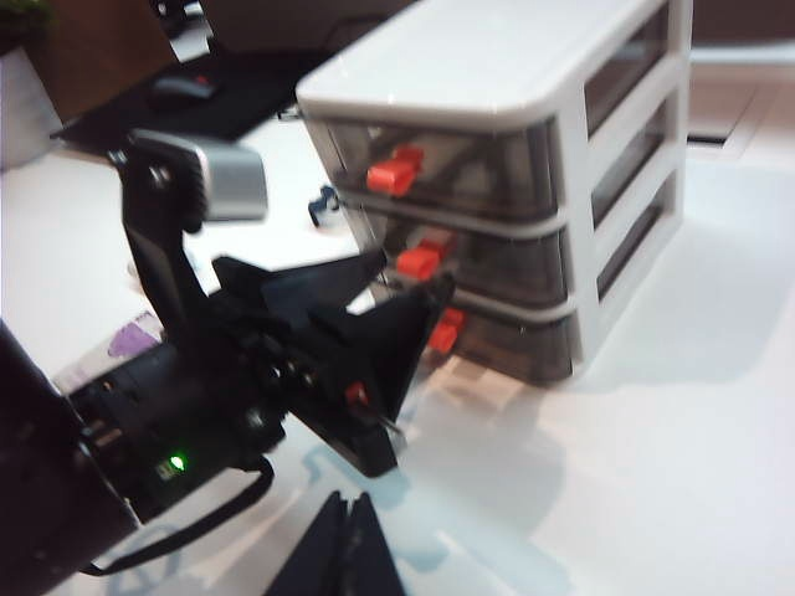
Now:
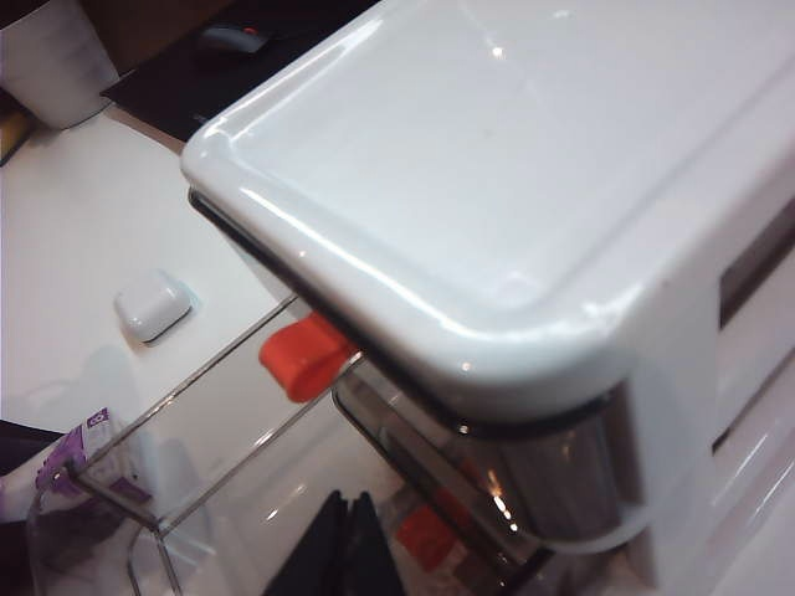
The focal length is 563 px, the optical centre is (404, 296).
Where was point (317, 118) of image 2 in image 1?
[363, 61]
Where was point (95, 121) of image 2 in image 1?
[42, 160]
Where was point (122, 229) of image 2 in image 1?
[104, 230]
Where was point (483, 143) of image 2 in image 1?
[456, 55]
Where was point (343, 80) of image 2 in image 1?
[369, 47]
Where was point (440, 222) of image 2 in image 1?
[446, 76]
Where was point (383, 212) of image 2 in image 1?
[418, 79]
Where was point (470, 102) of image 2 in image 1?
[444, 45]
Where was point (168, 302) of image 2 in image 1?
hidden
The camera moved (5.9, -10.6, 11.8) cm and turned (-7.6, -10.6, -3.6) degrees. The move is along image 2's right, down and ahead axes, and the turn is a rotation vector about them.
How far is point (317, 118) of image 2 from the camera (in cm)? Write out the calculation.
Same point in image 1: (363, 61)
Lens distortion: small
Without the rotation = (363, 61) rotated by (7.6, 10.6, 3.6) degrees = (487, -33)
Disparity in x = 487 − 317 = 170 px
Pixels from centre = 487 − 404 = 83 px
Depth = (focal length × move right − pixels from centre × move ahead) ÷ disparity = (563 × 5.9 − 83 × 11.8) ÷ 170 = (3321.7 − 979.4) ÷ 170 = 2342.3 ÷ 170 = 13.8 cm
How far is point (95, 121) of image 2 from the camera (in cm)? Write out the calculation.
Same point in image 1: (42, 160)
Lens distortion: small
Without the rotation = (42, 160) rotated by (7.6, 10.6, 3.6) degrees = (174, 76)
Disparity in x = 174 − 95 = 79 px
Pixels from centre = 174 − 404 = -230 px
Depth = (focal length × move right − pixels from centre × move ahead) ÷ disparity = (563 × 5.9 − (-230) × 11.8) ÷ 79 = (3321.7 − (-2714)) ÷ 79 = 6035.7 ÷ 79 = 76.4 cm
